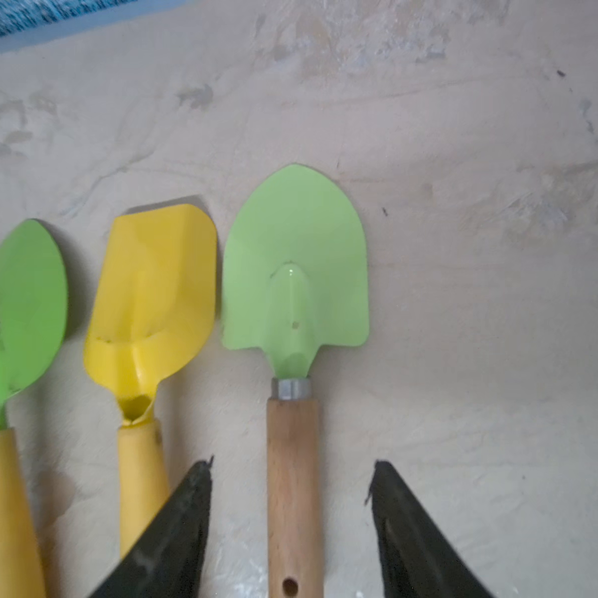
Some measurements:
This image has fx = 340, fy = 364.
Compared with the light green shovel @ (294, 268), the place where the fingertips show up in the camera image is lower.
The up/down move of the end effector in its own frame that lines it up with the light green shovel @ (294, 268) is 2.8 cm up.
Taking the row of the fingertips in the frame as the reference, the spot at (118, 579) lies below it.
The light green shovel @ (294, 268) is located 8.9 cm from the end effector's fingertips.
